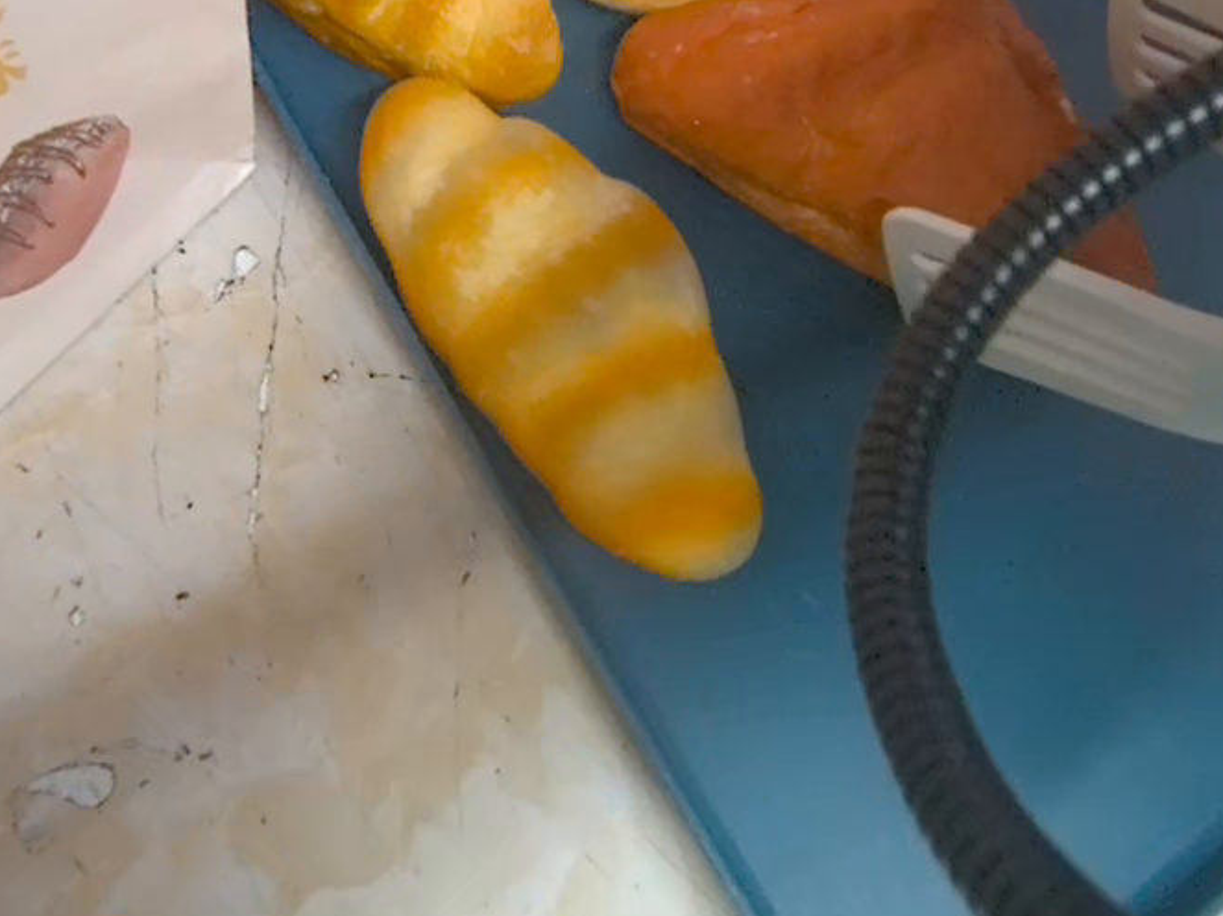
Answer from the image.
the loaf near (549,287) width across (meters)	0.059
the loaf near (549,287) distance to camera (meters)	0.275
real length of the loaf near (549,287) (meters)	0.130
